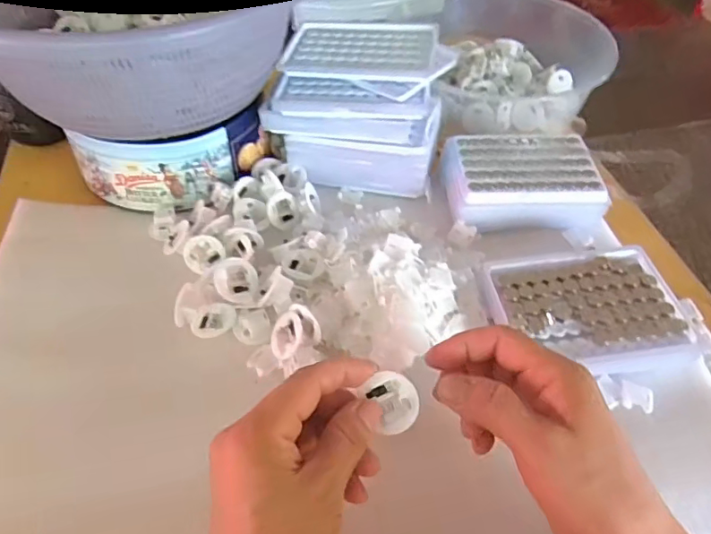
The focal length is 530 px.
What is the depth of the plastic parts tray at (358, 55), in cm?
47.0
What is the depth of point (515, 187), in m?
0.462
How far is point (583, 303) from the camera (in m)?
0.377
